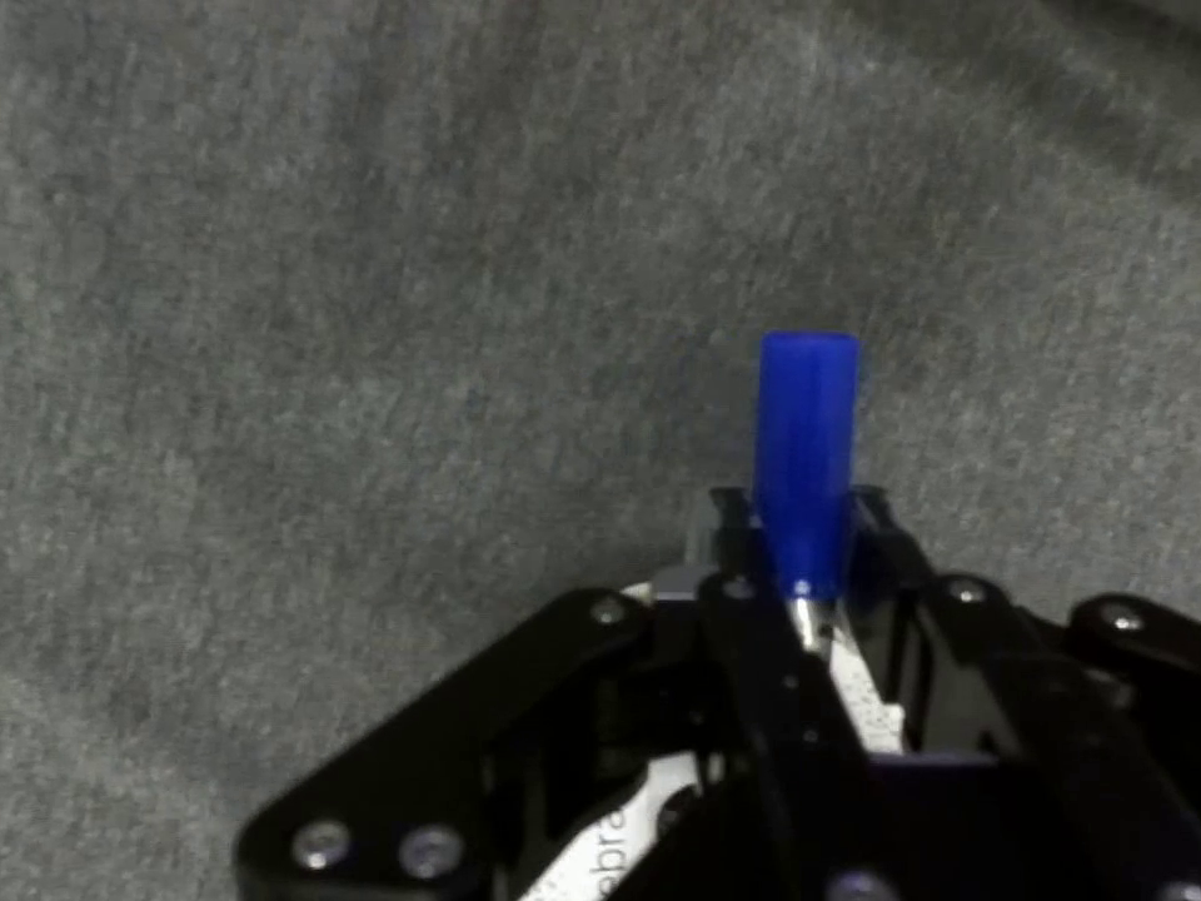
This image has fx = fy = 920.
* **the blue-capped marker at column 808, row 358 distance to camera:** 159 millimetres
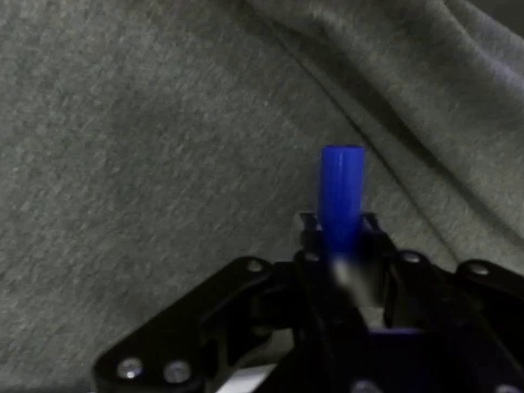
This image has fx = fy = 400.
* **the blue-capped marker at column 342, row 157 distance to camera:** 152 millimetres
